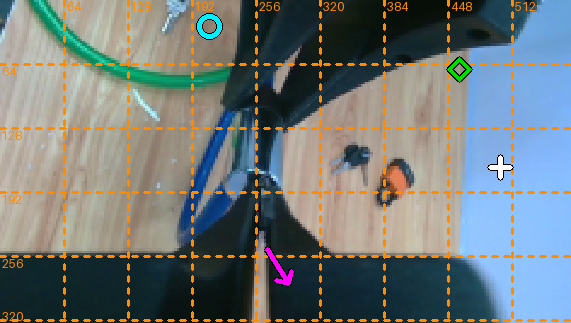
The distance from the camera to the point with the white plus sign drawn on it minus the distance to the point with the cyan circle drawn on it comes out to 11.4 inches.
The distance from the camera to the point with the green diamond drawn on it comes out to 27.7 inches.
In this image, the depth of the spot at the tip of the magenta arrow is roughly 1.3 inches.
